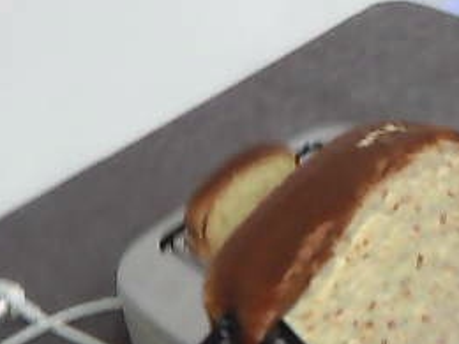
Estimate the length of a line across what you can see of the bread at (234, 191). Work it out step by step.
Actual span ≈ 9.3 cm
Opposite edges: (189, 240), (278, 145)
Apparent span = √((278 − 189)² + (240 − 145)²) = 130 px
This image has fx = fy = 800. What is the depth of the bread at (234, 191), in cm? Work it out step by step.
Depth = focal length × actual span / apparent span = 800 × 9.3 / 130 = 57.2 cm
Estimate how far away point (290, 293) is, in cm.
12.7
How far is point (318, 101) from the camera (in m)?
1.028
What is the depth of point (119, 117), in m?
0.975
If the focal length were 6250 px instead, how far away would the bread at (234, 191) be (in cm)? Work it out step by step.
Depth = focal length × actual span / apparent span = 6250 × 9.3 / 130 = 447.1 cm
